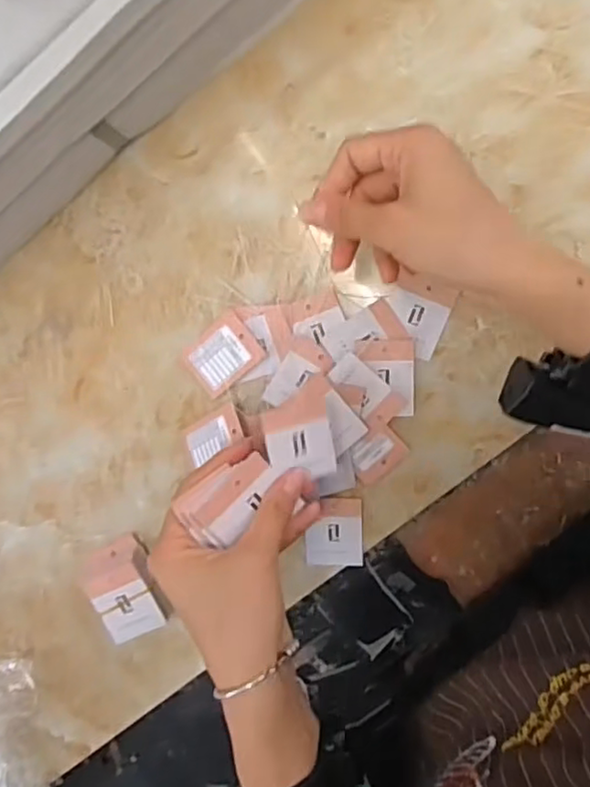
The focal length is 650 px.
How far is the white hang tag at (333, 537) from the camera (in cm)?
44.1
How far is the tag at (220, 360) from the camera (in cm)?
42.9
